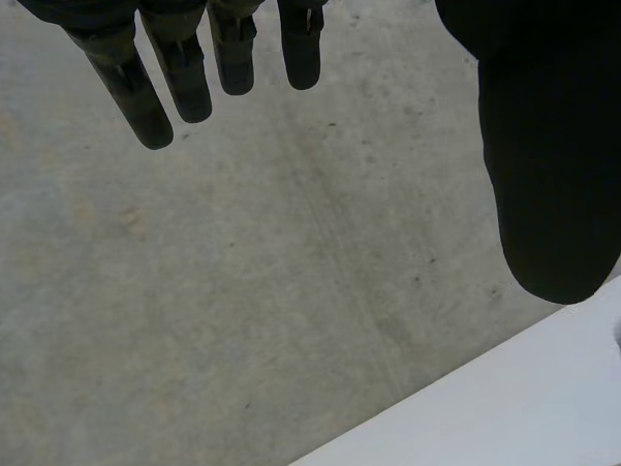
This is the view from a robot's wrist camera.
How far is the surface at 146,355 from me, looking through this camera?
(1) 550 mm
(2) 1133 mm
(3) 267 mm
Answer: 1
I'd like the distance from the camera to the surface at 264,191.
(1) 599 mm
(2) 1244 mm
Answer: 1
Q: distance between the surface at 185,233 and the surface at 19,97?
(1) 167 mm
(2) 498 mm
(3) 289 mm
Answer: 3
